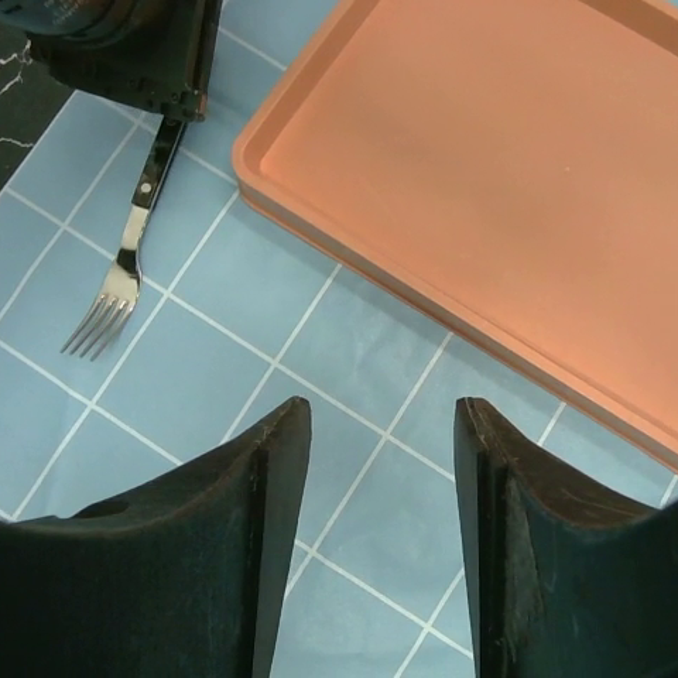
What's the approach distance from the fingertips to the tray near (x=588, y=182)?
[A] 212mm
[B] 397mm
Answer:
[A] 212mm
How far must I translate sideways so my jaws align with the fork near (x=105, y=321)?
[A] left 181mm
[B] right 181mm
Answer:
[A] left 181mm
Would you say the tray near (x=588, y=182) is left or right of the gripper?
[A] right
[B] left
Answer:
[A] right
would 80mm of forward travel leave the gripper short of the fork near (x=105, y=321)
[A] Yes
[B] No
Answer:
[A] Yes
